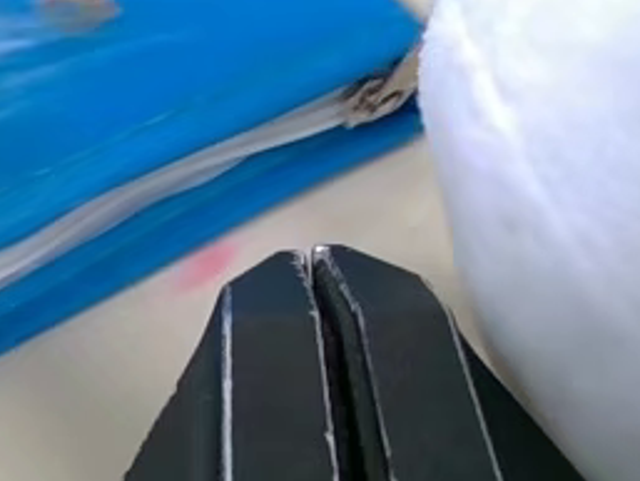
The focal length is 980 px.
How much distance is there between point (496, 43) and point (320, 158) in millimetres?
64

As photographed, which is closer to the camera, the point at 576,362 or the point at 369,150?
the point at 576,362

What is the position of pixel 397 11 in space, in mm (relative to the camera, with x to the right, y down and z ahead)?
(11, -32, 139)

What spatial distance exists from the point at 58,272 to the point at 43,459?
0.081 ft

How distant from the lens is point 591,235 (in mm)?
71

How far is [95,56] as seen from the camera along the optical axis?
12.7 cm

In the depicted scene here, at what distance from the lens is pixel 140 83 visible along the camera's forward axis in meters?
0.124

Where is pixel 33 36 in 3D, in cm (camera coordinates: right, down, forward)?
(-3.9, -2.8, 13.0)

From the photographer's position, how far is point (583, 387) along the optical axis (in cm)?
7.0

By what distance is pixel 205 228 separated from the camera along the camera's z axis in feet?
0.449

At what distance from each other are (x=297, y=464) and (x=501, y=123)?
3.2cm

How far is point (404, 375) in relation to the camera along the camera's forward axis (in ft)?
0.229

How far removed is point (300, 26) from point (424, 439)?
8.0cm

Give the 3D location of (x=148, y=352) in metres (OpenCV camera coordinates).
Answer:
(-0.023, 0.015, 0.127)

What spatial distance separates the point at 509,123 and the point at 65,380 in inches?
2.86

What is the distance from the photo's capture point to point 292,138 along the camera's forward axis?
0.139 meters

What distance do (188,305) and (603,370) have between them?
7.2cm

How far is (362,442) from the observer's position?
66 mm

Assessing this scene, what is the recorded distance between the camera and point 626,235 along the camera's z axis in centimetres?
7.0

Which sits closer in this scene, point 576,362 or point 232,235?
point 576,362
